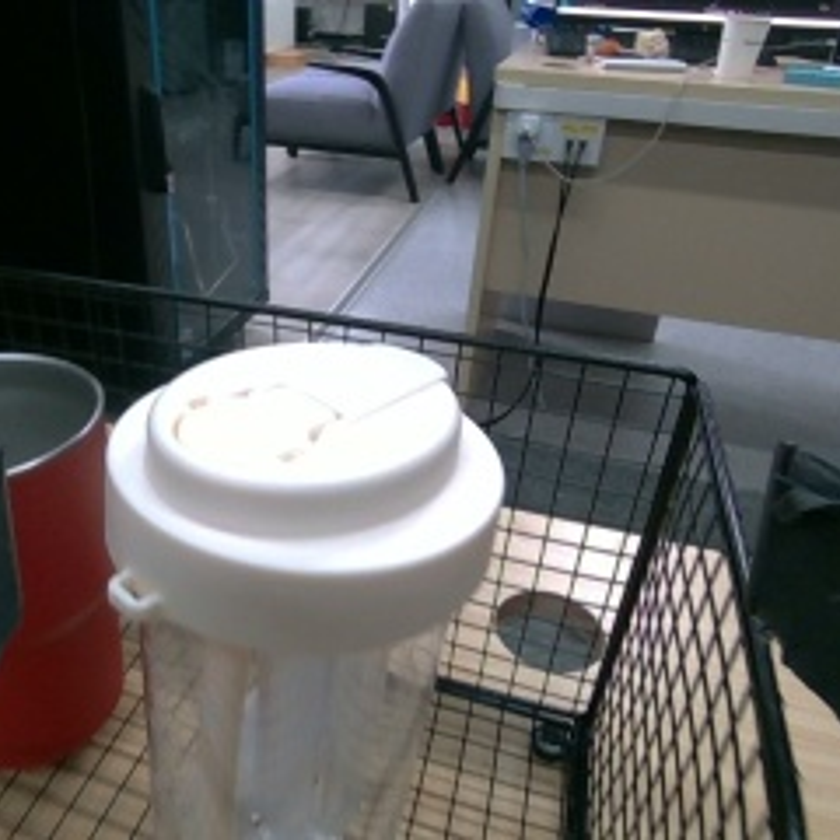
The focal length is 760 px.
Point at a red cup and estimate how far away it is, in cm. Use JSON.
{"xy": [15, 400], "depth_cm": 27.3}
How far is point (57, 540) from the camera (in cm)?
23.0
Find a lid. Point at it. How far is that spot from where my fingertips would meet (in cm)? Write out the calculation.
Where the fingertips would meet: pixel (377, 464), depth ≈ 11.2 cm
Lid: pixel (306, 474), depth ≈ 13.7 cm
Ahead = object depth − fingertip depth = 13.7 − 11.2 = 2.5 cm
Right of the fingertips ≈ -1.1 cm
Down from the fingertips ≈ 0.3 cm
Distance = √(ahead² + right² + down²) = √(2.5² + (-1.1)² + 0.3²) = 2.7 cm
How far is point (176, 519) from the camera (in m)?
0.140
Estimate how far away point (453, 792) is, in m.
0.284
